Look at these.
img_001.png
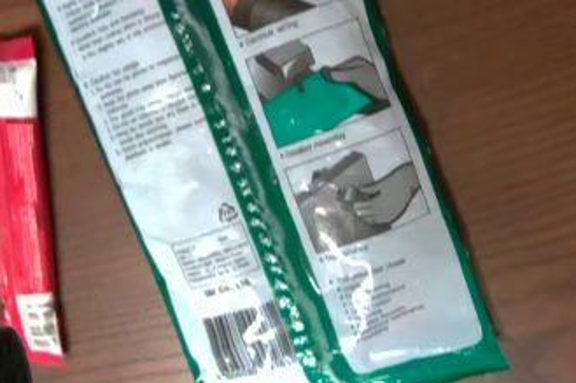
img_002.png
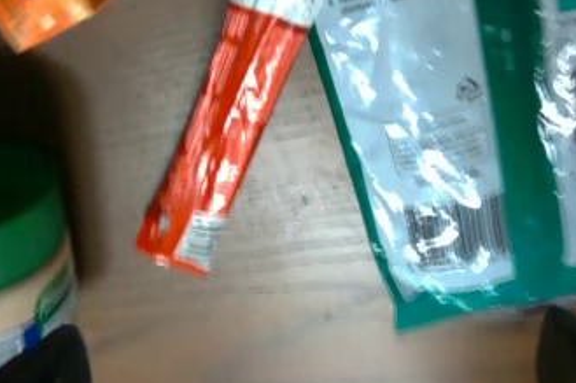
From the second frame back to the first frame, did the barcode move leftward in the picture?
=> Yes.
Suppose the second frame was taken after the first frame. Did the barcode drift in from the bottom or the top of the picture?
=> The bottom.
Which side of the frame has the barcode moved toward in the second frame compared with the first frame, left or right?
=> Right.
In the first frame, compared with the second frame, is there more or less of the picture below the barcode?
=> Less.
